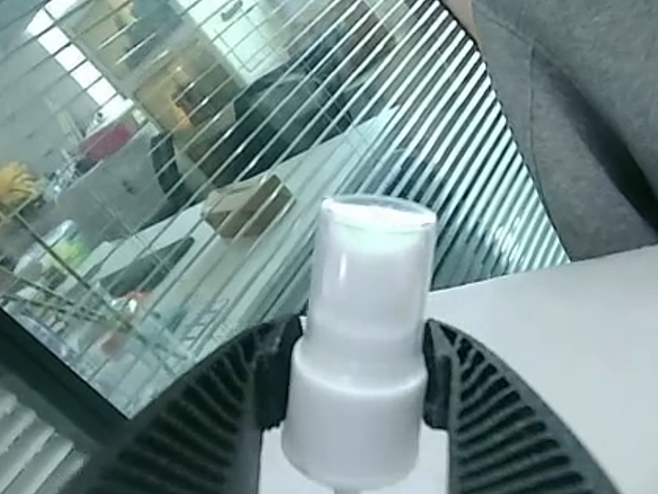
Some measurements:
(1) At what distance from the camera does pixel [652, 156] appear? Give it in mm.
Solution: approx. 457 millimeters
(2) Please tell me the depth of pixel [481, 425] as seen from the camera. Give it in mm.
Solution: approx. 101 millimeters
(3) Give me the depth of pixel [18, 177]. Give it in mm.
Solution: approx. 746 millimeters
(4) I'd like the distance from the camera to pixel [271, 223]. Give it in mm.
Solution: approx. 913 millimeters
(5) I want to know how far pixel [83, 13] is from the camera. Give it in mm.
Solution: approx. 823 millimeters
